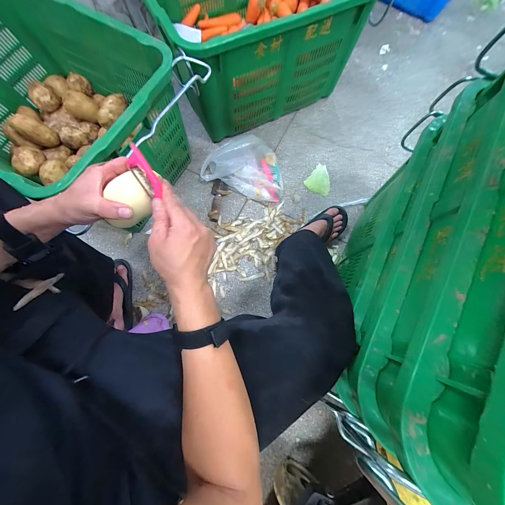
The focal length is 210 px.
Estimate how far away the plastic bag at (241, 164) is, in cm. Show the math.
Endpoints: (199, 176), (281, 176)
Real size ≈ 31.5 cm
Apparent size = 281 - 199 = 82 px
Depth = focal length × real size / apparent size = 210 × 31.5 / 82 = 80.7 cm
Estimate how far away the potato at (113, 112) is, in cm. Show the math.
Endpoints: (123, 95), (98, 122)
Real size ≈ 12.3 cm
Apparent size = √((123 - 98)² + (122 - 95)²) = 37 px
Depth = focal length × real size / apparent size = 210 × 12.3 / 37 = 69.8 cm
